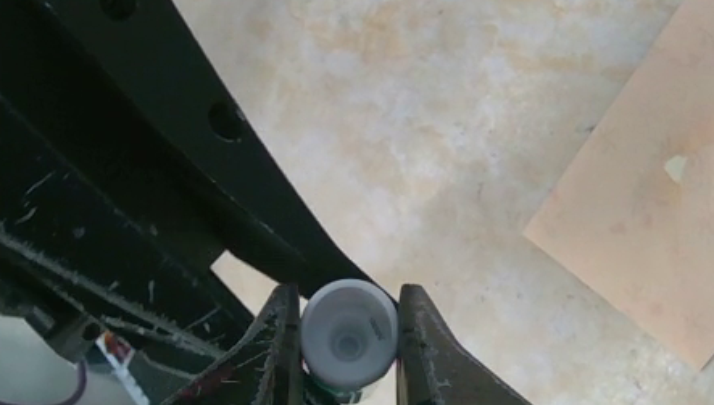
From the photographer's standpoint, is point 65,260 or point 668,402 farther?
point 668,402

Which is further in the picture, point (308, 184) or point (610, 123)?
point (308, 184)

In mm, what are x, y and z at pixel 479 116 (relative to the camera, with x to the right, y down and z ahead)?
(72, -50, 407)

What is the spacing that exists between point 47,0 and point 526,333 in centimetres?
31.3

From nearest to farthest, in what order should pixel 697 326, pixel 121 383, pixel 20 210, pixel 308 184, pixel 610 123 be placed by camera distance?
pixel 20 210 → pixel 697 326 → pixel 610 123 → pixel 308 184 → pixel 121 383

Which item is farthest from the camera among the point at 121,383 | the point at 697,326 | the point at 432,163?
the point at 121,383

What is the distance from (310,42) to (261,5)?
2.38 inches

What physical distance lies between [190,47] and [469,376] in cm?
9.0

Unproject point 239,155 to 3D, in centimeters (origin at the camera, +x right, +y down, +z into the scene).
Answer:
(-2.5, -1.0, 15.2)

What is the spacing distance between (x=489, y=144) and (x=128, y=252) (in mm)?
290

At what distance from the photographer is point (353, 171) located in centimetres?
45.8

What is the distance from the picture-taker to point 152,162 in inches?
6.54

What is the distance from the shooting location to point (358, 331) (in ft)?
0.418

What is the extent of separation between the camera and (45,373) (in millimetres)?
645

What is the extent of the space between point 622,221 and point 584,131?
0.053 m

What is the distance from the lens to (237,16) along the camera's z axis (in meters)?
0.535

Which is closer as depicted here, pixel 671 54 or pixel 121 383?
pixel 671 54

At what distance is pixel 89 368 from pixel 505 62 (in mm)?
439

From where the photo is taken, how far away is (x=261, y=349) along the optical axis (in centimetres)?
10.4

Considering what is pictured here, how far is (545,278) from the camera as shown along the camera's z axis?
0.376m

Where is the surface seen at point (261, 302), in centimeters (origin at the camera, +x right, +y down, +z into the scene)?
(-6.7, 7.1, 49.7)

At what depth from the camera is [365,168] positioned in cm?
45.3

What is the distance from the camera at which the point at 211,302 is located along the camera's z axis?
0.149m
